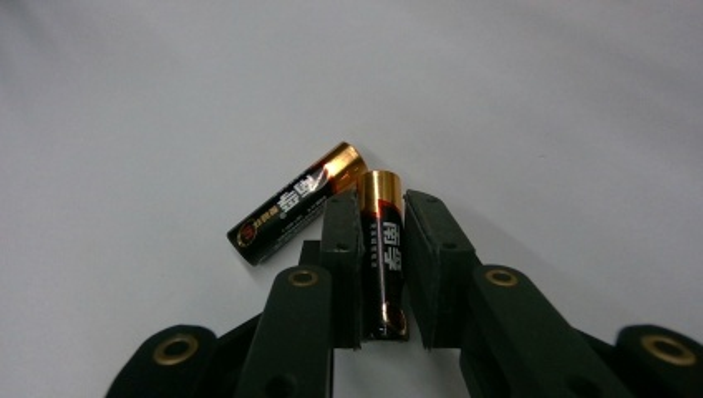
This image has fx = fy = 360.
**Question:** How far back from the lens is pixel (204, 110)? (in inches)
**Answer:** About 6.0 in.

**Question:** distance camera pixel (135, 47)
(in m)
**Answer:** About 0.179 m.

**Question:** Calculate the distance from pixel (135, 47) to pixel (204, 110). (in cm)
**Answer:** About 6.5 cm.

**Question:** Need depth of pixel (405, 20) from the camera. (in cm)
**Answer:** About 16.0 cm.

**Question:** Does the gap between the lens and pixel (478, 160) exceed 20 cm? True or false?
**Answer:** False.

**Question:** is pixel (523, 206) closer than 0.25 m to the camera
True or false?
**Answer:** True.

